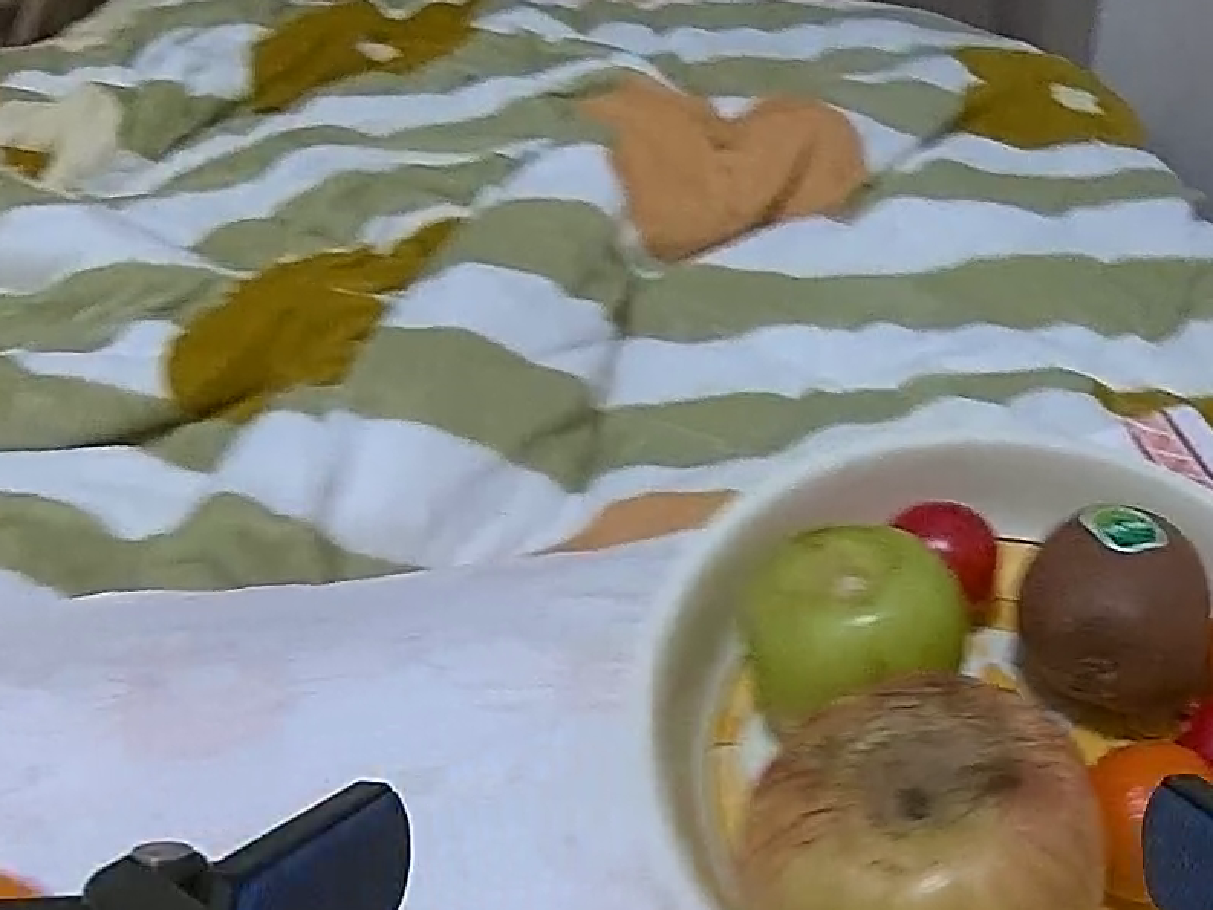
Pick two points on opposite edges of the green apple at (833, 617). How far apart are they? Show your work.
Real size ≈ 5.0 cm
Edges: (743, 649), (955, 576)
Size in pixels = √((955 - 743)² + (649 - 576)²) = 224 px
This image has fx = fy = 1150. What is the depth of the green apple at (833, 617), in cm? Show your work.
Depth = focal length × real size / size in pixels = 1150 × 5.0 / 224 = 25.7 cm
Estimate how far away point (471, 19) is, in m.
1.009
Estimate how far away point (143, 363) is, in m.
0.616
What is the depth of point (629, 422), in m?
0.656
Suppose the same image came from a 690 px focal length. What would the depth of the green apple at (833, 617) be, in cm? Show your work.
Depth = focal length × real size / size in pixels = 690 × 5.0 / 224 = 15.4 cm
